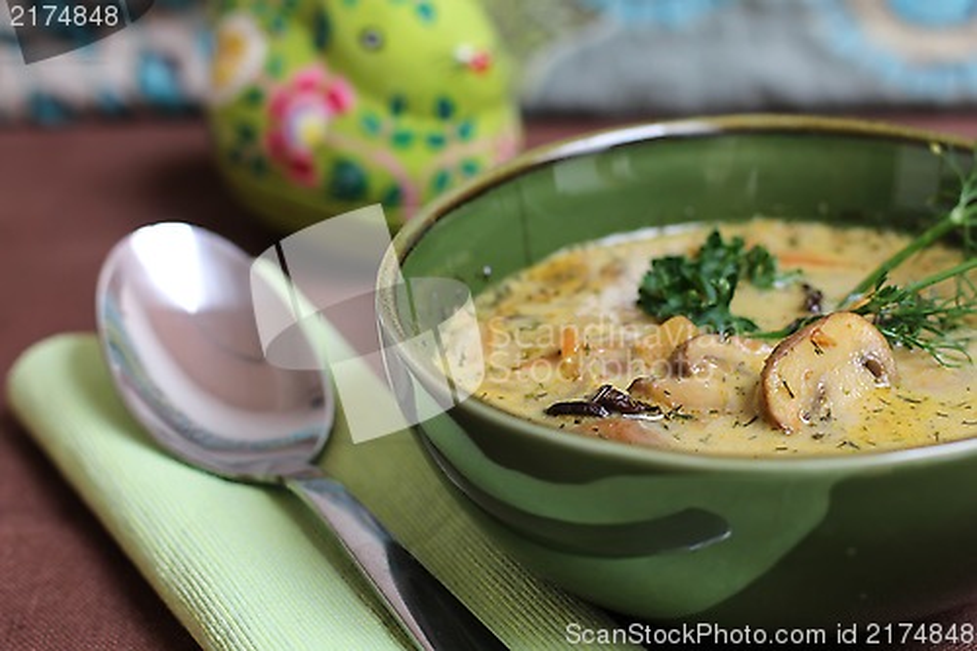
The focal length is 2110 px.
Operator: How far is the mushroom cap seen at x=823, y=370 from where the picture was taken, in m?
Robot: 0.447 m
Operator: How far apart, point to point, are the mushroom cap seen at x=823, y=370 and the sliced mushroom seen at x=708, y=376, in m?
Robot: 0.025 m
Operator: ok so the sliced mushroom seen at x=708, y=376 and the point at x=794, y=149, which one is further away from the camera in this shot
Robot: the point at x=794, y=149
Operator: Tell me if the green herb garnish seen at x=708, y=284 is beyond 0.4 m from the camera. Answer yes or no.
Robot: yes
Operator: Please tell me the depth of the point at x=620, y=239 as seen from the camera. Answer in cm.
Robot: 54.6 cm
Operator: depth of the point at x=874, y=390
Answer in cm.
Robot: 45.5 cm
